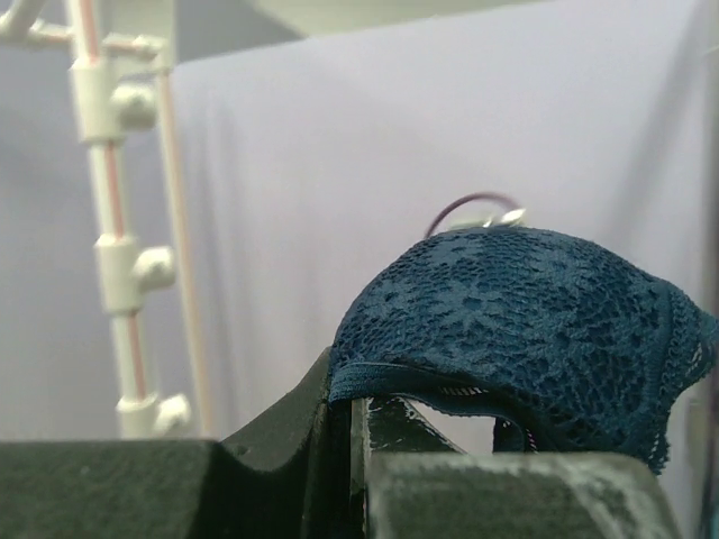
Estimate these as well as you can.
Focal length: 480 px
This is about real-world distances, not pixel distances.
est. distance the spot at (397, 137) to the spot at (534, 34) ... 25.1 centimeters
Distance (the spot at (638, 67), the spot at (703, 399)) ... 49.0 centimeters
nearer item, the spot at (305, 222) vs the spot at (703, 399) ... the spot at (703, 399)
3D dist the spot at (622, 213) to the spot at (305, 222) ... 52.0 centimeters
